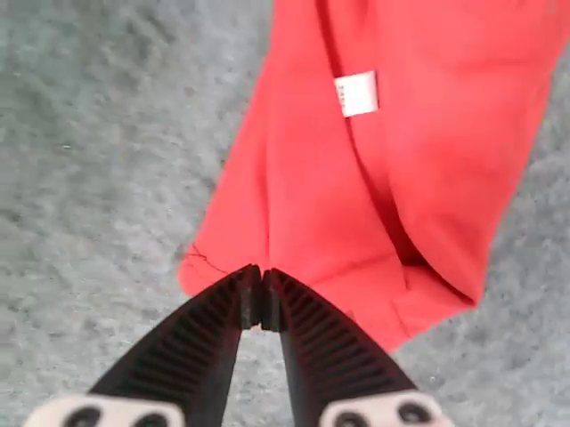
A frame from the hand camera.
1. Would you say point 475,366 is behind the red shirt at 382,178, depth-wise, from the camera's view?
Yes.
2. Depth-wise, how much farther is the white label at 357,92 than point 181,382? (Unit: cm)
9 centimetres.
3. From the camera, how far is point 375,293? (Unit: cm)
20 centimetres.
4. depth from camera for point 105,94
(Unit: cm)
16 centimetres.
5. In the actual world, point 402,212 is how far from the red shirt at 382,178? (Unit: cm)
2 centimetres.
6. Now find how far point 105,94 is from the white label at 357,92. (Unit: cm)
10 centimetres.
